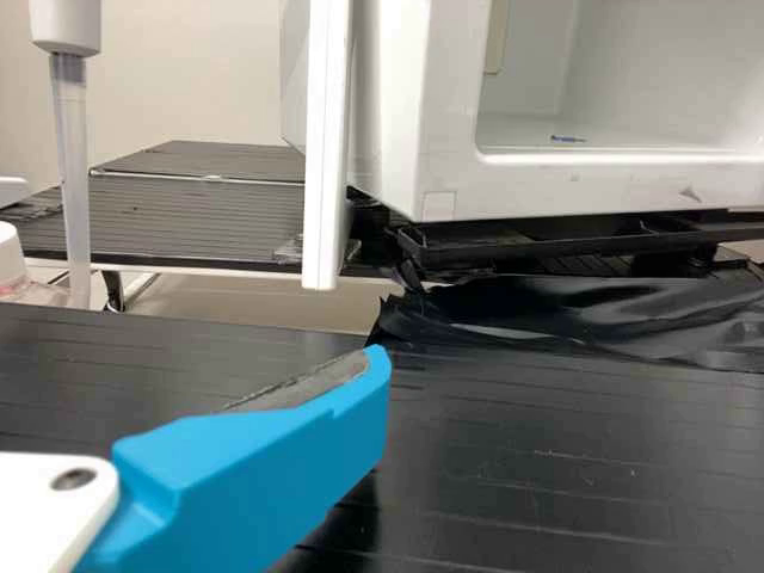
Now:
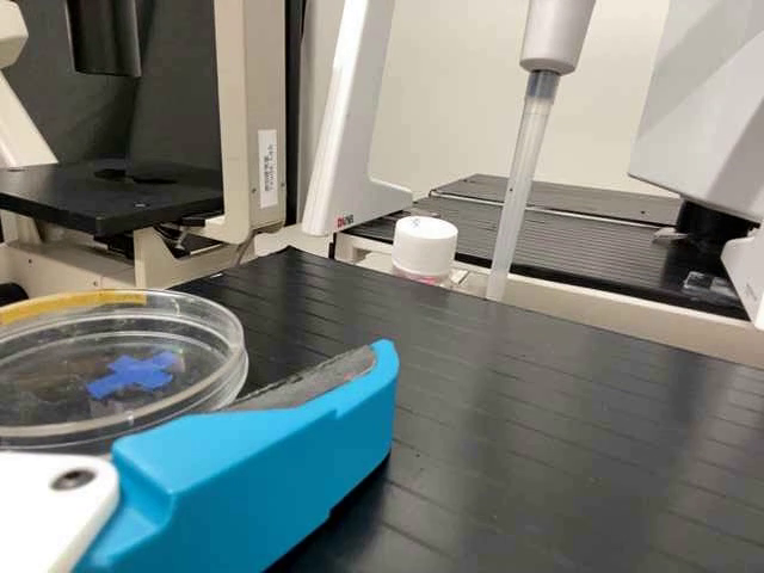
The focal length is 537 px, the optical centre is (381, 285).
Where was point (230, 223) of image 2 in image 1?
out of view
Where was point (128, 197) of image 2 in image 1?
out of view
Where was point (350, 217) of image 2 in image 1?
out of view
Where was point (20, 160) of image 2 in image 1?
out of view
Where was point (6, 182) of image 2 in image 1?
out of view
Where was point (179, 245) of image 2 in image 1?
out of view
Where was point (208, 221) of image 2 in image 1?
out of view
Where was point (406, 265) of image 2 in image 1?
out of view
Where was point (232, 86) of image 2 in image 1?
out of view
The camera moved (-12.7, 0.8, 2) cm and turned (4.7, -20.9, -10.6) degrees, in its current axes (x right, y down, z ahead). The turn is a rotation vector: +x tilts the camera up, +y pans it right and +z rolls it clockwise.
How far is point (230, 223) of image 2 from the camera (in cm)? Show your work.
In image 1: out of view, so can't triangulate
Estimated depth ≈ 38.4 cm
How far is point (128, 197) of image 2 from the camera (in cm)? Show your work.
In image 1: out of view, so can't triangulate
Estimated depth ≈ 40.1 cm
